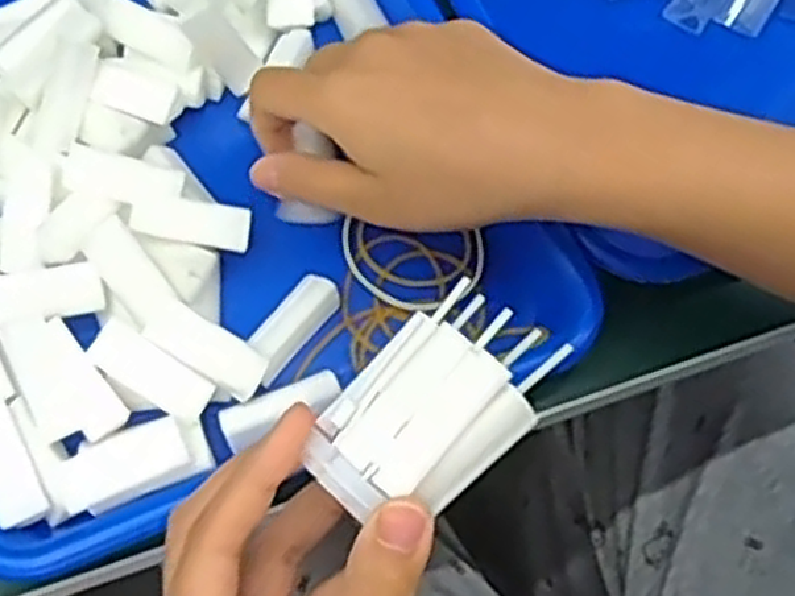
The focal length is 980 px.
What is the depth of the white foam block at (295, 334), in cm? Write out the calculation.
Edges: (339, 295), (262, 382)
Physical size ≈ 4.5 cm
Size in the image = √((339 − 262)² + (382 − 295)²) = 116 px
Distance = focal length × physical size / size in the image = 980 × 4.5 / 116 = 38.0 cm
